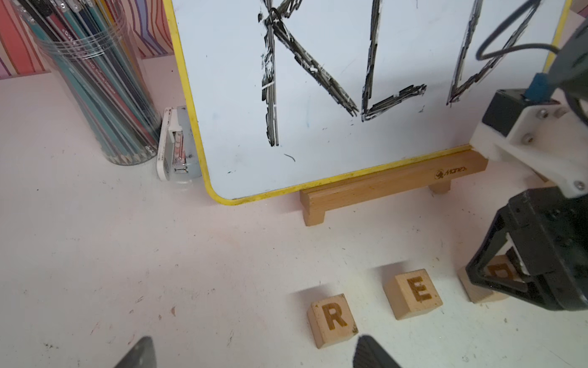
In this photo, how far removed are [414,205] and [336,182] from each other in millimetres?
110

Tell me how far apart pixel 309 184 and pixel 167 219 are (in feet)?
0.512

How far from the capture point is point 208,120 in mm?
214

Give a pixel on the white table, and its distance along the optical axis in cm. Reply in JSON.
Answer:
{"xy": [25, 251], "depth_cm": 25.1}

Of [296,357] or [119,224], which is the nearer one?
[296,357]

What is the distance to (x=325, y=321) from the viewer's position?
8.88 inches

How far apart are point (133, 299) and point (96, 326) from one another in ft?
0.117

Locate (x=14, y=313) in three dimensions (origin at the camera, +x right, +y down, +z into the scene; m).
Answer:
(-0.254, 0.110, 0.219)

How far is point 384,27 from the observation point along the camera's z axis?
23.7cm

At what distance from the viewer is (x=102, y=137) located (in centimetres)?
29.2

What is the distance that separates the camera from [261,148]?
0.787 feet

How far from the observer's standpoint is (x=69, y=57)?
0.727 ft

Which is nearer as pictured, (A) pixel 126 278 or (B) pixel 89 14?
(B) pixel 89 14

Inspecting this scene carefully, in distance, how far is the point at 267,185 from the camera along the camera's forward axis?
25.6cm

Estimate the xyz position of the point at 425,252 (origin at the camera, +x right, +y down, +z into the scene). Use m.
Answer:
(0.128, 0.065, 0.302)

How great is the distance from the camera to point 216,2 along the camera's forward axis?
18.6cm

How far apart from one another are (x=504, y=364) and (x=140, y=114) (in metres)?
0.402
